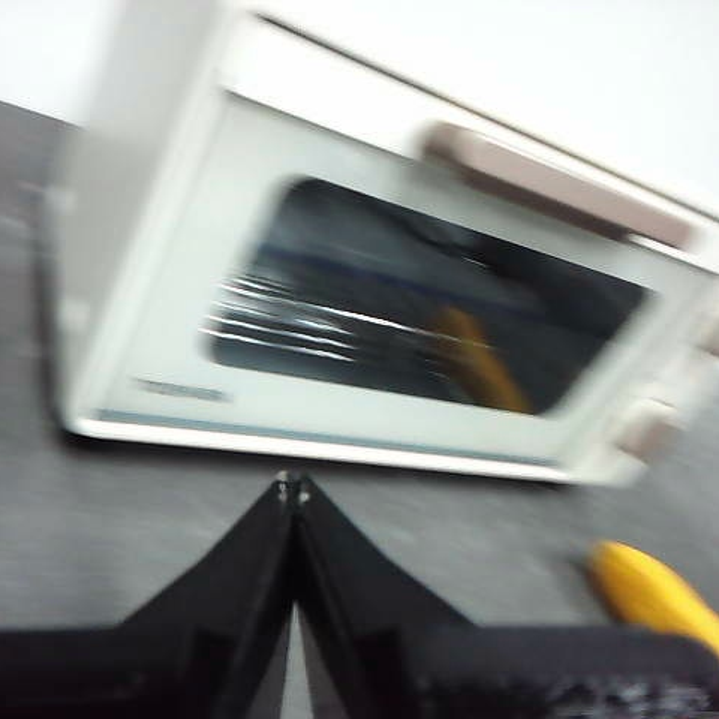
- Is the gripper currently to the right of the corn at column 671, row 601, so that it must move left? True or false?
- false
- How much approach distance remains between the fingertips and the corn at column 671, row 601, in millimetres?
- 180 millimetres
- Based on the hand-eye camera, up or down to aim at the corn at column 671, row 601?
- down
